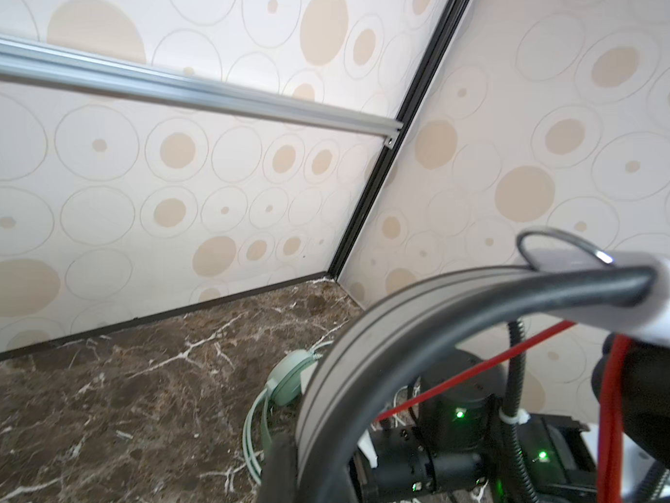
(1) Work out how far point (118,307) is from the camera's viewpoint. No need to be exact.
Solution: About 60 centimeters.
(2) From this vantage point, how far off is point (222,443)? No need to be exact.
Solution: Depth: 50 centimeters.
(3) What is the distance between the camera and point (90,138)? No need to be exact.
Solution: About 42 centimeters from the camera.
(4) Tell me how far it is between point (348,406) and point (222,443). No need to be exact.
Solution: Best guess: 54 centimeters.
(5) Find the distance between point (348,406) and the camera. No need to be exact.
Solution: Depth: 6 centimeters.
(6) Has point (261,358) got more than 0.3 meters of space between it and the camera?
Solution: yep
